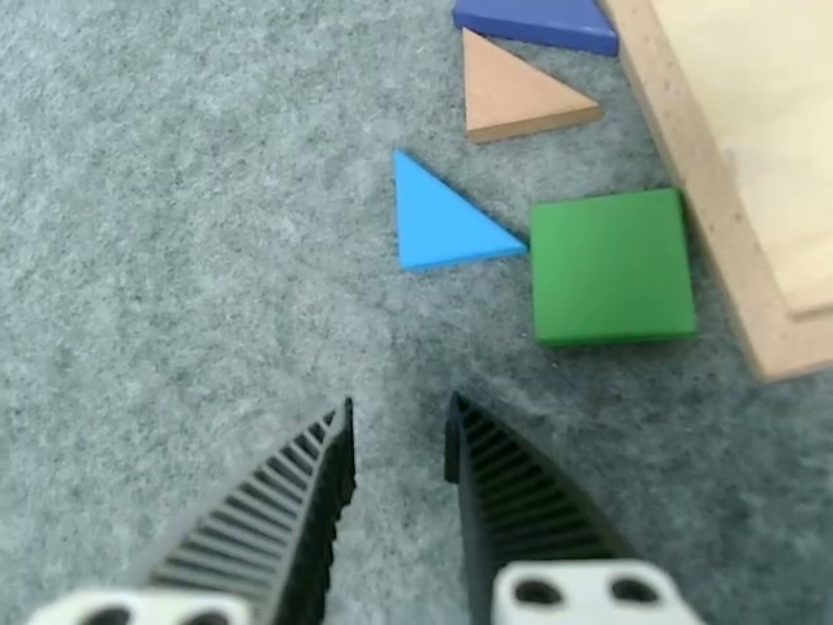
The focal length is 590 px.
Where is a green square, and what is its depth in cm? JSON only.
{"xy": [612, 279], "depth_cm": 12.6}
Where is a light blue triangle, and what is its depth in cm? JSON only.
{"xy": [444, 231], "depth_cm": 14.2}
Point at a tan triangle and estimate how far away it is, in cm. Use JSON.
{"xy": [513, 100], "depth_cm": 14.6}
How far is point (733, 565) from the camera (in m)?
0.113
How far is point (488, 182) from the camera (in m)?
0.145
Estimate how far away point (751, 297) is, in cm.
12.0
